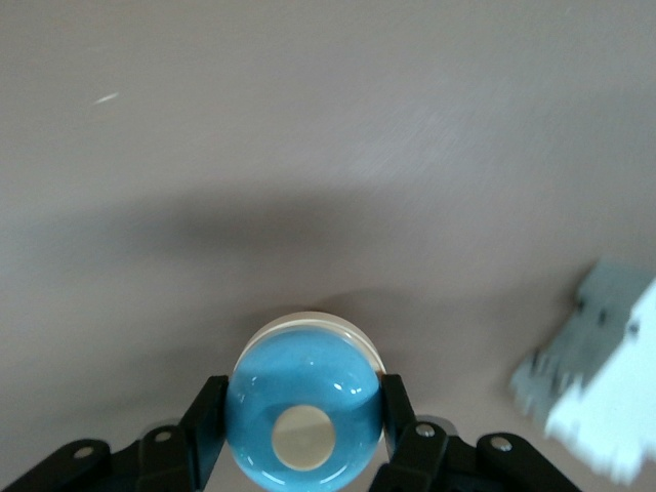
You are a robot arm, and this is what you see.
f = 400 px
Query: farther from camera: the blue bell at (304, 405) than pixel (114, 217)?
Result: No
Query: Pixel (568, 185) is how far from the camera? Answer in millimetres.
Result: The camera is 177 mm from pixel (568, 185).
Query: Tell me which of pixel (354, 420) and pixel (318, 197) sits nearer to the lens.
Result: Pixel (354, 420), by the look of it.
Query: how far away is pixel (297, 279) from the camera in this shot
Answer in millimetres.
Result: 183 mm.
